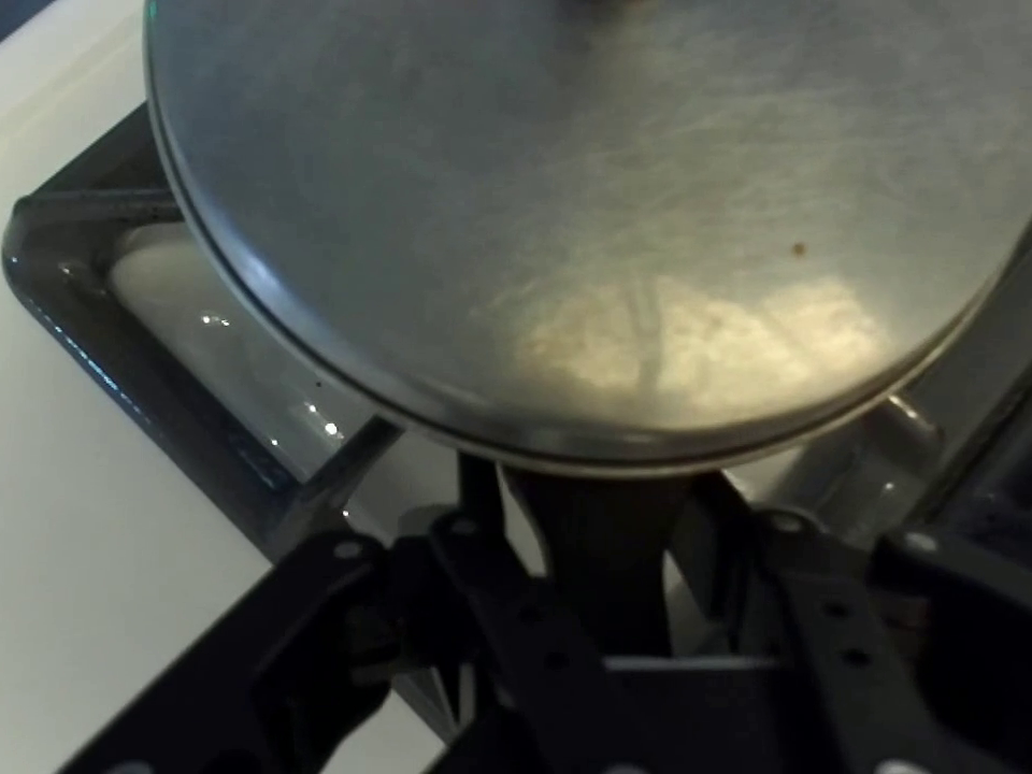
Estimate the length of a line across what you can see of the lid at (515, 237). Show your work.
True size ≈ 12.3 cm
Opposite edges: (202, 237), (1016, 237)
Apparent size = 1016 - 202 = 814 px
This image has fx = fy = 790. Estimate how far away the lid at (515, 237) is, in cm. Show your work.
Depth = focal length × true size / apparent size = 790 × 12.3 / 814 = 11.9 cm
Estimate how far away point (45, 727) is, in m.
0.192
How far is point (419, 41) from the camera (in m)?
0.116
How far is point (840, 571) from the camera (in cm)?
11.5
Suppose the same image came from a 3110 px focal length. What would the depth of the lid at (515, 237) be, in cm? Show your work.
Depth = focal length × true size / apparent size = 3110 × 12.3 / 814 = 47.0 cm
